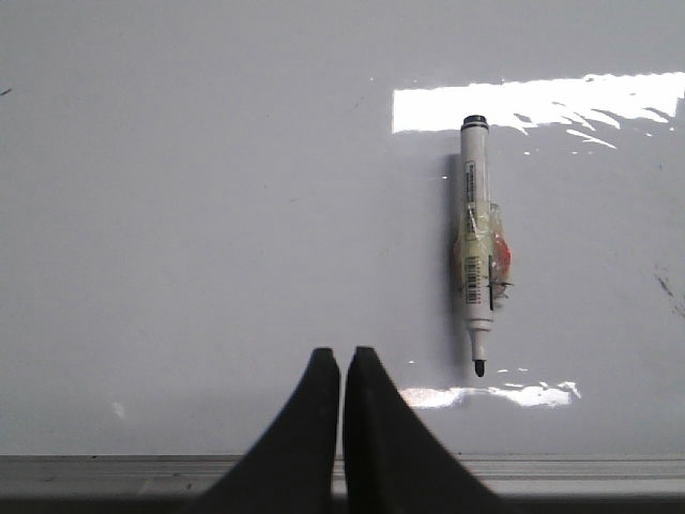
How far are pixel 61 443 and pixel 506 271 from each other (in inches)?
9.30

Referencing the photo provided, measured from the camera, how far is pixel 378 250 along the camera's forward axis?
28.9 cm

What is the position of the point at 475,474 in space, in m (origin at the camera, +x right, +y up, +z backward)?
(0.063, -0.113, -0.252)

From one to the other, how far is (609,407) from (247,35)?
293 mm

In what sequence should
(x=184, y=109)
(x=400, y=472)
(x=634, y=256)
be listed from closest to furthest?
(x=400, y=472)
(x=634, y=256)
(x=184, y=109)

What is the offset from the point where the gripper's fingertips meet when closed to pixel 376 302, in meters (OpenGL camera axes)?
(0.018, -0.003, -0.164)

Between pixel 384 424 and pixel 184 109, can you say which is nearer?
pixel 384 424

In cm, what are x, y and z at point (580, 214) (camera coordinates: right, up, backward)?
(13.3, 1.2, -29.7)

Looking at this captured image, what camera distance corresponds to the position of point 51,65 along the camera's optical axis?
0.32 m

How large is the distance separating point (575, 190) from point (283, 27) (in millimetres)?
203

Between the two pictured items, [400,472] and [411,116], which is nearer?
[400,472]

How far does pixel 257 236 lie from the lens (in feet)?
0.96

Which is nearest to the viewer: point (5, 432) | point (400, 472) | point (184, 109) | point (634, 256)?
point (400, 472)

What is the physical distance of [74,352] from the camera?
269 millimetres

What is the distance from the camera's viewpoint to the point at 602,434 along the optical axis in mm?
261

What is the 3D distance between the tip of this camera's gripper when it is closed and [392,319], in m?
0.16

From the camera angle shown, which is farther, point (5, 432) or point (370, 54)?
point (370, 54)

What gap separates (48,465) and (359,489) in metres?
0.23

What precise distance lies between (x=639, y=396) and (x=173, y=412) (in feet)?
0.76

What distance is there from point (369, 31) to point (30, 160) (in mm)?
215

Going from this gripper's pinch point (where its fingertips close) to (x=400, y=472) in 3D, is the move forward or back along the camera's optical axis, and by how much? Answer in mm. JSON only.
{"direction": "back", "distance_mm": 47}

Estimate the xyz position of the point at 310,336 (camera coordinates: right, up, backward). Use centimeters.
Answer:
(-1.7, -5.3, -27.4)

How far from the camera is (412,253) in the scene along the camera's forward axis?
28.9 centimetres

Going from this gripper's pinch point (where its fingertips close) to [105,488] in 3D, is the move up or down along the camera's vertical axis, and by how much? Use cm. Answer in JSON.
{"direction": "down", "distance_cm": 8.1}

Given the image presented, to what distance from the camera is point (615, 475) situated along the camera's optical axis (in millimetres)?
253

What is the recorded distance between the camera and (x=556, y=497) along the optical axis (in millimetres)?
247

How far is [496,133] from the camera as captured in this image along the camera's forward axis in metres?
0.31
